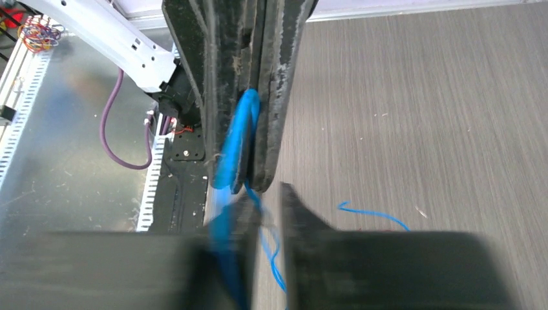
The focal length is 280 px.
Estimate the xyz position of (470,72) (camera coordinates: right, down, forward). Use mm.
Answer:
(375, -162, 533)

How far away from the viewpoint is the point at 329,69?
581 millimetres

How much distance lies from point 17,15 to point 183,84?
2.849 ft

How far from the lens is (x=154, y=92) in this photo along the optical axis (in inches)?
17.50

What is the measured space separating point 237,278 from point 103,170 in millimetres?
620

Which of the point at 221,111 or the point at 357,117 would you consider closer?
the point at 221,111

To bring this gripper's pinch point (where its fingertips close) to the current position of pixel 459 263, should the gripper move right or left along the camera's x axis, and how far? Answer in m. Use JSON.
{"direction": "right", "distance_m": 0.025}

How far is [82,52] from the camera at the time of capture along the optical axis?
2.320 ft

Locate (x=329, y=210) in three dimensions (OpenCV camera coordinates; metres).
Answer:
(0.094, 0.094, 0.482)

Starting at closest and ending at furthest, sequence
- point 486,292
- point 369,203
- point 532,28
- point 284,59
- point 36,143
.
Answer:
point 486,292 → point 284,59 → point 369,203 → point 532,28 → point 36,143

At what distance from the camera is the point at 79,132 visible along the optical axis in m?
0.620

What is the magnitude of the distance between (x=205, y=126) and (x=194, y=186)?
1.585 ft

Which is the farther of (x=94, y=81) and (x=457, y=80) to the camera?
(x=94, y=81)

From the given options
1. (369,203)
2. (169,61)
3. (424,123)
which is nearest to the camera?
(169,61)

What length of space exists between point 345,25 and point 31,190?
0.762m

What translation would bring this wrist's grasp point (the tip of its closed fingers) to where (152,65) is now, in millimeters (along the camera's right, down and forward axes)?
(-179, -151, 262)

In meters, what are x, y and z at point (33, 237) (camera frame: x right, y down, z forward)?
(-0.477, 0.161, 0.545)

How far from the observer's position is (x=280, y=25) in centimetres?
6.5

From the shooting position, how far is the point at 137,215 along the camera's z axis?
0.528 m

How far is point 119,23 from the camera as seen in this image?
0.368 m

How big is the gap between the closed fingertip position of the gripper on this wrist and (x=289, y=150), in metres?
0.384

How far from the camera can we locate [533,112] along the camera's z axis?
488 mm

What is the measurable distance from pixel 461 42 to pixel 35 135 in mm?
947

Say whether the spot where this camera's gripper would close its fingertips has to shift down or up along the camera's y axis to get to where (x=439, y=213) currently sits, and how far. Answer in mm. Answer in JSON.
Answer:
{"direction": "down", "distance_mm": 77}

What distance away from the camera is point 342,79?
569 millimetres

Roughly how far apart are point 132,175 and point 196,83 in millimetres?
541

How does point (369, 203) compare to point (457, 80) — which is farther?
point (457, 80)
